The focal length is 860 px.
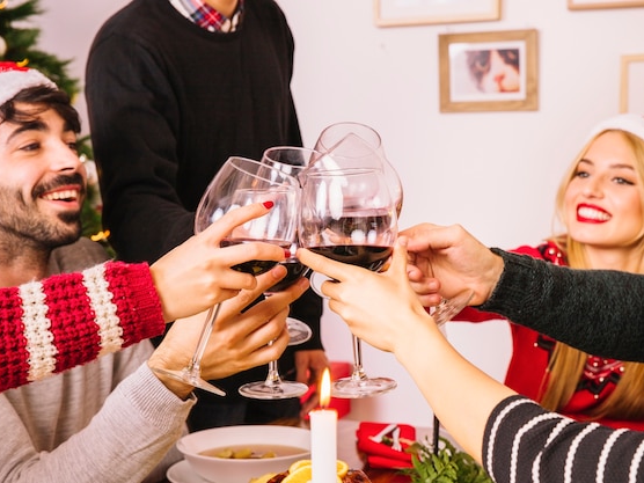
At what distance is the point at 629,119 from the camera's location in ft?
8.31

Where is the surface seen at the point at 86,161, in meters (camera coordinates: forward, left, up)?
(2.70, 0.74, 0.25)

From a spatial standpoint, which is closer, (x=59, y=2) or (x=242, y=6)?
(x=242, y=6)

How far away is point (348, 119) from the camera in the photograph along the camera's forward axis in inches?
133

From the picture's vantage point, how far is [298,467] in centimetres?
111

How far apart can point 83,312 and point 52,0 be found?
2.83m

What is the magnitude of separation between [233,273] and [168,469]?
1.74ft

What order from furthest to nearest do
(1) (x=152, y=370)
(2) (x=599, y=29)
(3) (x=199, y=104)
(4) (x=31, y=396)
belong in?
1. (2) (x=599, y=29)
2. (3) (x=199, y=104)
3. (4) (x=31, y=396)
4. (1) (x=152, y=370)

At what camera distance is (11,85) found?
65.3 inches

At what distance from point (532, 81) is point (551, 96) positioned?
0.09 m

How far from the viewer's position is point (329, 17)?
10.9 ft

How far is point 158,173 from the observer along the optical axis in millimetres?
1775

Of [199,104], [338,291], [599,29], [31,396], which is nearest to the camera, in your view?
[338,291]

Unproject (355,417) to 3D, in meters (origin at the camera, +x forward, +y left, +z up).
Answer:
(3.42, -0.13, -0.70)

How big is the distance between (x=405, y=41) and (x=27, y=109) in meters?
1.87

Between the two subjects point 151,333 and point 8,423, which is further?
point 8,423

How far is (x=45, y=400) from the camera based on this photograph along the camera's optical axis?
5.13 feet

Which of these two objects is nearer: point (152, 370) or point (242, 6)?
point (152, 370)

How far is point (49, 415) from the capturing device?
1.57 metres

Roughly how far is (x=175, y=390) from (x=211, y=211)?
388mm

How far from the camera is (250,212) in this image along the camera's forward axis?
1003mm

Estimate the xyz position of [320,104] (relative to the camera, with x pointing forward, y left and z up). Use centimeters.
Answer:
(337, 1, 53)

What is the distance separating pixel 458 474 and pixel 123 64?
111cm
